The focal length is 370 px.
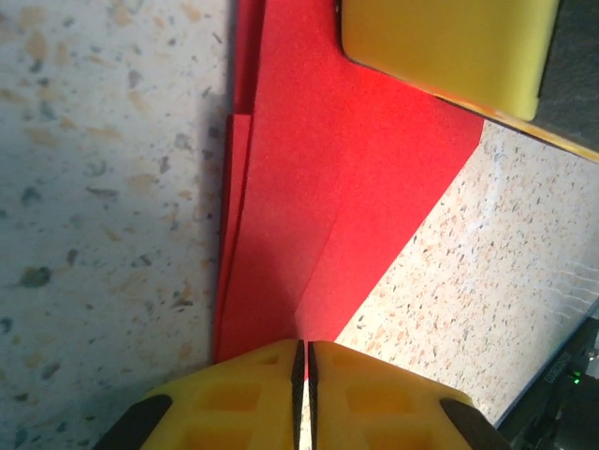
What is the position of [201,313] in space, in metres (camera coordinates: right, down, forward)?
(-0.020, 0.018, 0.074)

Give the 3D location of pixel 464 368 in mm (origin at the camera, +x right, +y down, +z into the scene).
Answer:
(81, 71, 177)

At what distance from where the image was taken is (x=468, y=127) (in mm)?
118

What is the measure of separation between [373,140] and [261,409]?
0.065m

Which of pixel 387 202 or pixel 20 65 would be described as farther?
pixel 387 202

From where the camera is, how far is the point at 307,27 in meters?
0.069

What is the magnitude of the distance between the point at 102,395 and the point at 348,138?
0.072m

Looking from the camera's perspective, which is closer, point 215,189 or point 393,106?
point 215,189

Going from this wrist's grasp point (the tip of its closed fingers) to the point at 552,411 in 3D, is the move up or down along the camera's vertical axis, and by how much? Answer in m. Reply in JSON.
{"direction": "down", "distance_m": 0.109}

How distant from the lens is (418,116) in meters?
0.100

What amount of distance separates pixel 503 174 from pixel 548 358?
0.753ft

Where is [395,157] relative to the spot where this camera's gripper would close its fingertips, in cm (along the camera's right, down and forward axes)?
(2.5, -5.2, 0.6)

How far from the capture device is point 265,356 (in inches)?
3.12

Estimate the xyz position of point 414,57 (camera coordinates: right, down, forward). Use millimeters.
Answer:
(20, -29, 64)

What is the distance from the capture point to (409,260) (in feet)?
0.387

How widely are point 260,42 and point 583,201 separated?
0.257 m

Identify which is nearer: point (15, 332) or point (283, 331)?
point (15, 332)

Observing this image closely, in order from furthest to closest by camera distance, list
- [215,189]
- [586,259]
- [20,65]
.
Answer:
[586,259]
[215,189]
[20,65]

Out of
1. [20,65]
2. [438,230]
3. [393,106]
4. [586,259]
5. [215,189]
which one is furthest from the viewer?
[586,259]

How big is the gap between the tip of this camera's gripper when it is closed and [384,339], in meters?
0.039

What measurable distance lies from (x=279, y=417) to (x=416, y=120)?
0.266 feet

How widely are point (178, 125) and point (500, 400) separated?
0.262 meters

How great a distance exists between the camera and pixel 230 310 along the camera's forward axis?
0.076m

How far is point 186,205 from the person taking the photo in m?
0.066

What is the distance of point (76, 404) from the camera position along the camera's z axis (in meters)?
0.062

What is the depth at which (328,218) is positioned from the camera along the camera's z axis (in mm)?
87

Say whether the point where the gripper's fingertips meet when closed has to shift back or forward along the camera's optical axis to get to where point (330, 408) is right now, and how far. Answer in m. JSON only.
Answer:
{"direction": "back", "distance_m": 0.032}
